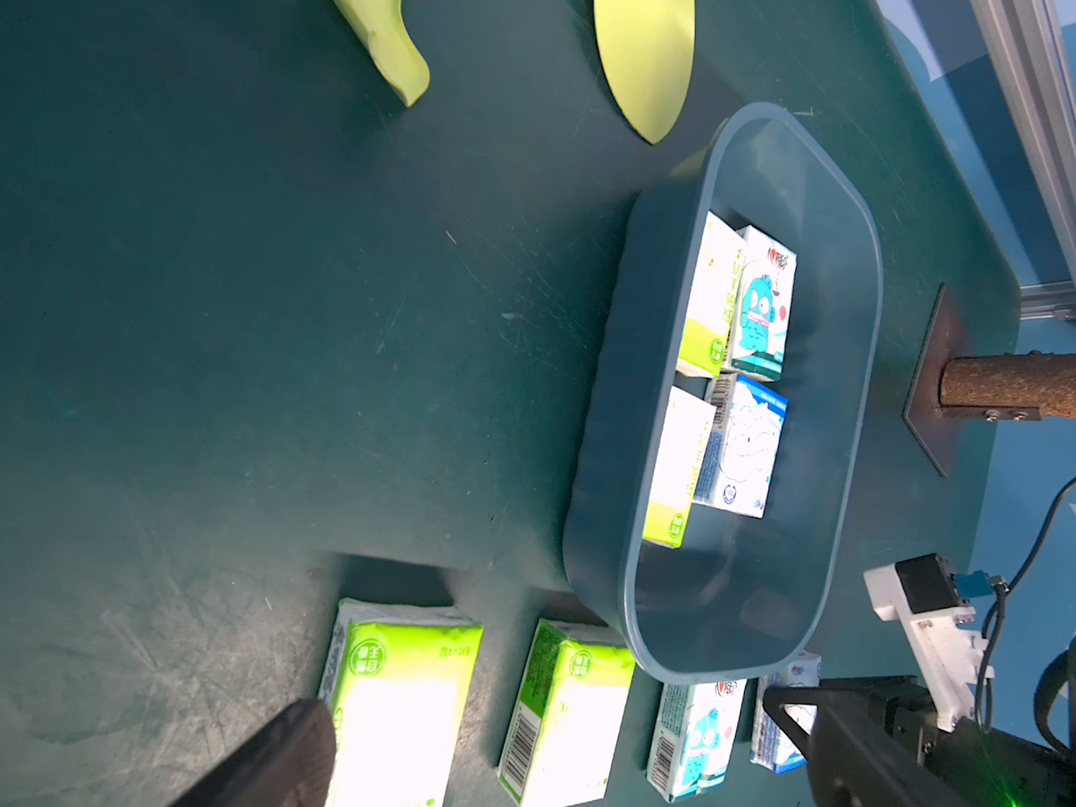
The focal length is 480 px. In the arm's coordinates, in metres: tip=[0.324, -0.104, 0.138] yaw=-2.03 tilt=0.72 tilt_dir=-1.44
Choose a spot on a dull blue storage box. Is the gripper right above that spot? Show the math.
Dull blue storage box: pixel (712, 607)
Spot straight below the gripper: (394, 531)
Gap right in the image ~ 0.179 m
Gap up in the image ~ -0.073 m
Image right, in the arm's axes = (cos(yaw), sin(yaw)) = (cos(-2.03), sin(-2.03)) = (-0.443, -0.896)
Image up, in the arm's axes = (-sin(yaw), cos(yaw)) = (0.896, -0.443)
Move = gap right * image right + gap up * image up = 0.179 * (-0.443, -0.896) + (-0.073) * (0.896, -0.443) = (-0.145, -0.128) m
Goal = tip + move = (0.324, -0.104) + (-0.145, -0.128) = (0.179, -0.232) m
Length of the move = sqrt((-0.145)**2 + (-0.128)**2) = 0.193 m
Lined up (within 0.02 m)? 0.193 >= 0.02, so no
